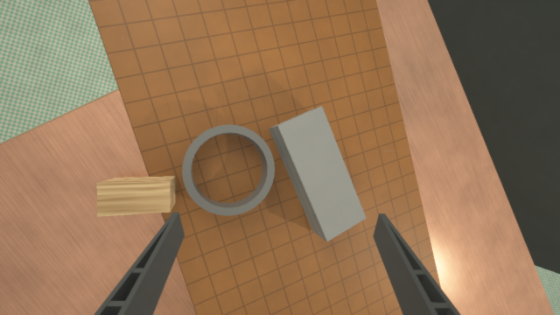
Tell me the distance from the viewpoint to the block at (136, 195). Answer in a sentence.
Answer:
The camera is separated from the block at (136, 195) by 21.6 centimeters.
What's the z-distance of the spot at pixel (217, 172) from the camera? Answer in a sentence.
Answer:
The range from the camera to the spot at pixel (217, 172) is 27.7 centimeters.
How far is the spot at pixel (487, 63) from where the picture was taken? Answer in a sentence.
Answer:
By my estimate, the spot at pixel (487, 63) is 55.2 centimeters from the camera.
